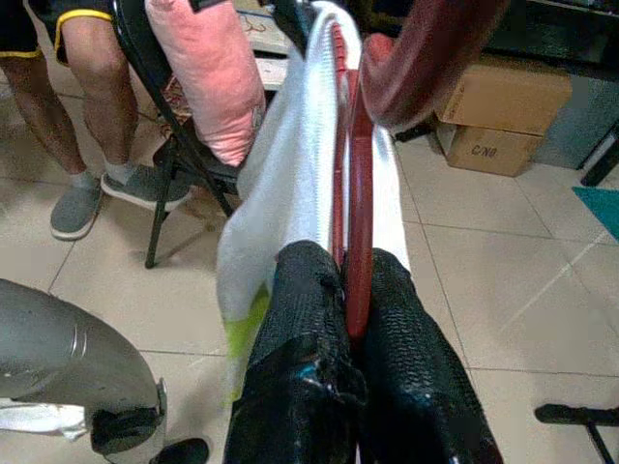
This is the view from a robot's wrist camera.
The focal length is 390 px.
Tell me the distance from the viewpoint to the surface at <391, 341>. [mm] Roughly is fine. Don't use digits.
sixty-two millimetres
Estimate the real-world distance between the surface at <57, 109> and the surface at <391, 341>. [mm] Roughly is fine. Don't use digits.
one thousand two hundred twenty-seven millimetres
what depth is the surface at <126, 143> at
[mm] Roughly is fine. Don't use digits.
nine hundred sixty-three millimetres
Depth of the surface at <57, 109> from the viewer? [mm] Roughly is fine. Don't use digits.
one thousand twenty-seven millimetres
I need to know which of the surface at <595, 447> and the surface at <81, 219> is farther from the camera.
the surface at <81, 219>
